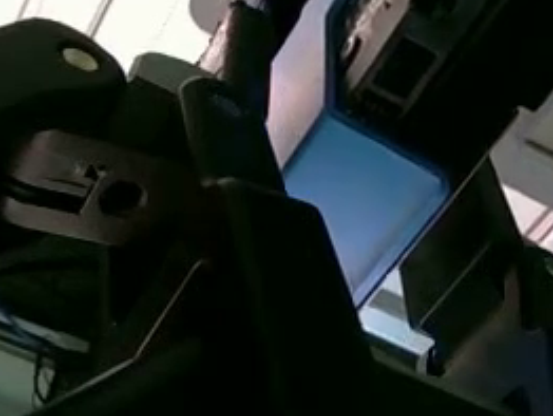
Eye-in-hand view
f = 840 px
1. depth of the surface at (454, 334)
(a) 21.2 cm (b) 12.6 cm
b
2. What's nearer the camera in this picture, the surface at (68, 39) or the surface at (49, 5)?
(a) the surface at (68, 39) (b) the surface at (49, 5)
a
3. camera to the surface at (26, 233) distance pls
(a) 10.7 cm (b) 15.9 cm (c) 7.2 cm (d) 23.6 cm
a
